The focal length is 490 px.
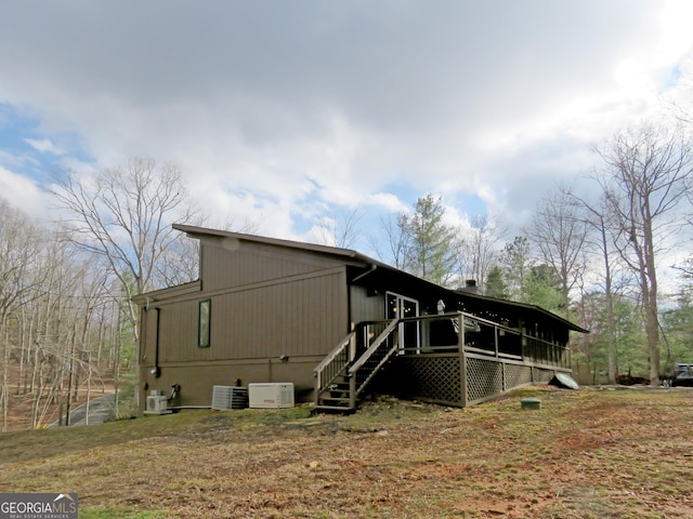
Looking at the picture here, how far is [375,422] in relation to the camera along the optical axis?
810 cm

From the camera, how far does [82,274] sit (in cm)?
2933

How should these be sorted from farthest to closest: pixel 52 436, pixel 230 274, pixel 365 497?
pixel 230 274 > pixel 52 436 > pixel 365 497

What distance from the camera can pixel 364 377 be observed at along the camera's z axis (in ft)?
34.4

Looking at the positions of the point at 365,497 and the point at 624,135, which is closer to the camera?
the point at 365,497

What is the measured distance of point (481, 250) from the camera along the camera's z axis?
33875 mm

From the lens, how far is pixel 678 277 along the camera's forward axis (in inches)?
906

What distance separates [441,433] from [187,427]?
4.95 metres

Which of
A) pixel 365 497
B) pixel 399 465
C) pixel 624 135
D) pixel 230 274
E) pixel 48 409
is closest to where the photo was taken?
pixel 365 497

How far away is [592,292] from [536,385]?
19.4 m

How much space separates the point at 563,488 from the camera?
12.8 feet

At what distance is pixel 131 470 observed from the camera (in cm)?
584

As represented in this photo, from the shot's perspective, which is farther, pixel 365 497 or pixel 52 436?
pixel 52 436

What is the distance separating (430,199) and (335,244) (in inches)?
259

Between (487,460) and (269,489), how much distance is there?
2268 mm

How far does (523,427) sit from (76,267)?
29.3 metres

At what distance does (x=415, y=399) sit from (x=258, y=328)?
4.56 meters

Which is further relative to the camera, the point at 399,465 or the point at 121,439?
the point at 121,439

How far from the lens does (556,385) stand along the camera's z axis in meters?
14.8

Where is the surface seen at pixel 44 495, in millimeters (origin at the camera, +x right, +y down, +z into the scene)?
(-2960, 2322, 4785)

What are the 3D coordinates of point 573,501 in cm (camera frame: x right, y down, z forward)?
(167, 178, 359)

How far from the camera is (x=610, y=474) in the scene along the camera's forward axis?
4242 millimetres

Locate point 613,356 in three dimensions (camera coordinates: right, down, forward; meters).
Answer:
(14.31, 5.20, 26.14)
